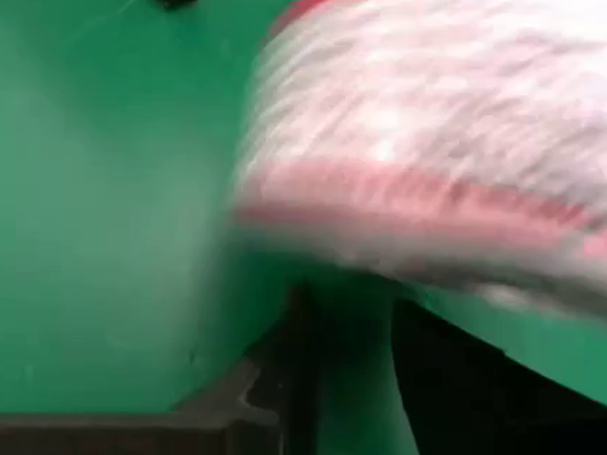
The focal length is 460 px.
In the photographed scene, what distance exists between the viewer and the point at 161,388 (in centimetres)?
9.4

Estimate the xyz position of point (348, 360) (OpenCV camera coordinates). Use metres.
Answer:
(0.010, 0.030, 0.104)

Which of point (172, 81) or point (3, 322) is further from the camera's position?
point (172, 81)

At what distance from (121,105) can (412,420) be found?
0.317 feet

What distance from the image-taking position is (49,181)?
0.102 m

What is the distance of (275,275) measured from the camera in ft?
0.355

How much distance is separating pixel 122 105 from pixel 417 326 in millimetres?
85

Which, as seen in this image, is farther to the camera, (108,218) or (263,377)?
(108,218)

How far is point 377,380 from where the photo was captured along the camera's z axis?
0.105 meters

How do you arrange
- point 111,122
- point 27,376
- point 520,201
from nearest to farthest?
point 520,201 < point 27,376 < point 111,122

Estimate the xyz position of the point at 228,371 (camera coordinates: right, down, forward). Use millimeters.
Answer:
(-11, 22, 69)

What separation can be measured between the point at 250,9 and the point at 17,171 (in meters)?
0.075

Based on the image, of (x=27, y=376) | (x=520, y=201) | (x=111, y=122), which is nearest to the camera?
(x=520, y=201)

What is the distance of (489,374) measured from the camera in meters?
0.066

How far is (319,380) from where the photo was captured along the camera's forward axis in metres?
0.102

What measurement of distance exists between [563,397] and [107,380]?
0.265 ft

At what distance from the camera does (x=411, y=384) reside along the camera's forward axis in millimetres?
89

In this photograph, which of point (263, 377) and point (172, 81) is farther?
point (172, 81)

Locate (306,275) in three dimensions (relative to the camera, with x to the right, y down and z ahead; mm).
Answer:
(1, 11, 109)

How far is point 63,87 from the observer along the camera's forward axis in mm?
110

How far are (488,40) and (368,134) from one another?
0.018m

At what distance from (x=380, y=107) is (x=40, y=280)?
7.8 cm

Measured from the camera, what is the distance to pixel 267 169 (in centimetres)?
6.5
